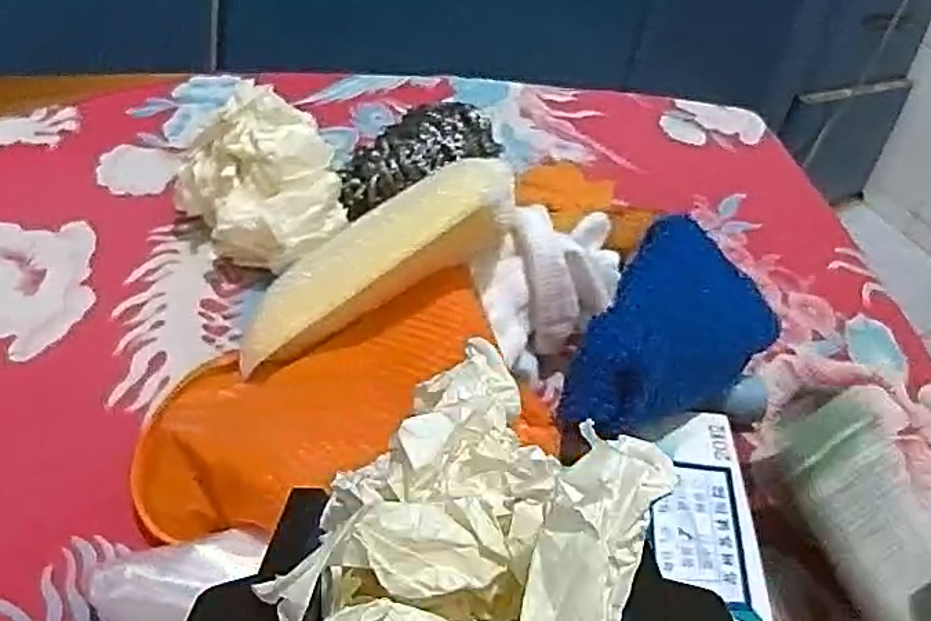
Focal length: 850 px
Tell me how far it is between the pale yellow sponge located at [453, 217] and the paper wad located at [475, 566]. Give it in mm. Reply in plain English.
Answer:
Measured point to point, the pale yellow sponge located at [453, 217] and the paper wad located at [475, 566] are 138 mm apart.
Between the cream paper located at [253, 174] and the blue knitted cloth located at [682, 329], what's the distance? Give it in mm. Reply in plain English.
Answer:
The cream paper located at [253, 174] and the blue knitted cloth located at [682, 329] sit about 149 mm from each other.
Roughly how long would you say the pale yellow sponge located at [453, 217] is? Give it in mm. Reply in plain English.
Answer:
Taking its longest dimension, the pale yellow sponge located at [453, 217] measures about 89 mm.
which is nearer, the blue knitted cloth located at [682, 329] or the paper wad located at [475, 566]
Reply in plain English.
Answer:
Weighing the blue knitted cloth located at [682, 329] against the paper wad located at [475, 566] for camera distance, the nearer is the paper wad.
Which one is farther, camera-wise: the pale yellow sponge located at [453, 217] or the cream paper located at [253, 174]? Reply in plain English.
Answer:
Measured from the camera, the farther of the pale yellow sponge located at [453, 217] and the cream paper located at [253, 174] is the cream paper.
